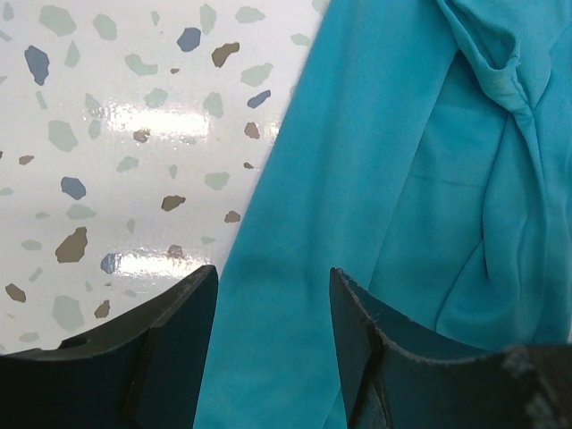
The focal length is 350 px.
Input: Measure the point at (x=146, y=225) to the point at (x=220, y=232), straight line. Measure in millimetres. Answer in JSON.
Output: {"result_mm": 46}
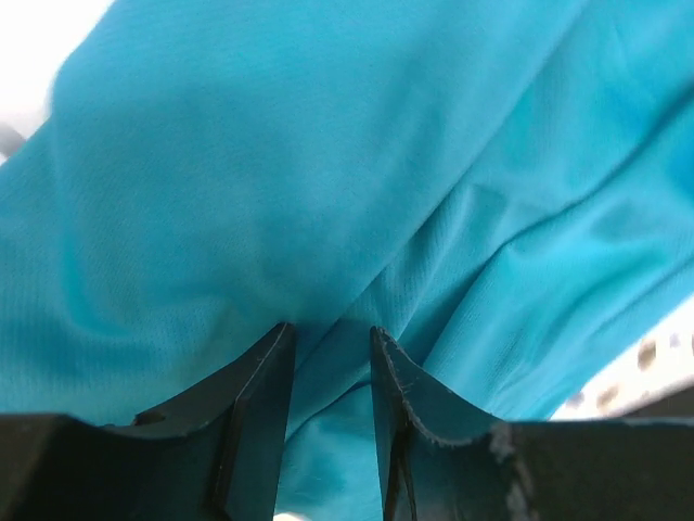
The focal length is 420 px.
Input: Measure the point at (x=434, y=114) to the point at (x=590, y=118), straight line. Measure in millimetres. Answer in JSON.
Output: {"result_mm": 61}
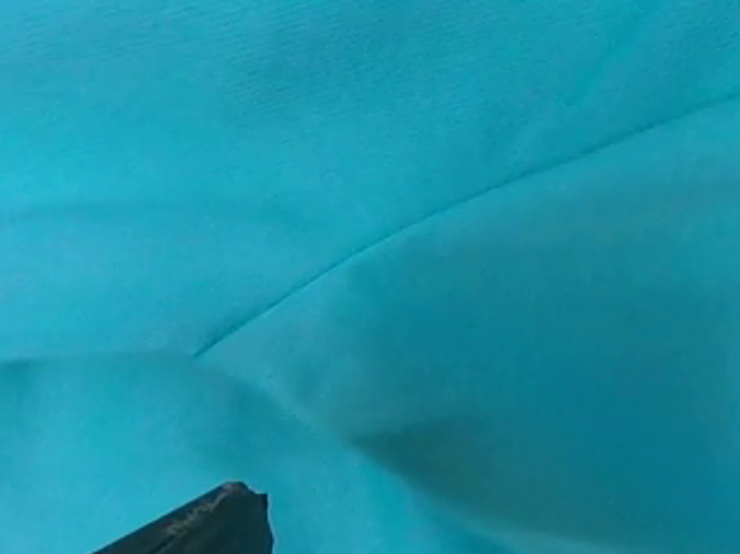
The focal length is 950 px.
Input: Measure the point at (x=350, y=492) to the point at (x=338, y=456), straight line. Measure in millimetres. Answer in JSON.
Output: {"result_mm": 8}
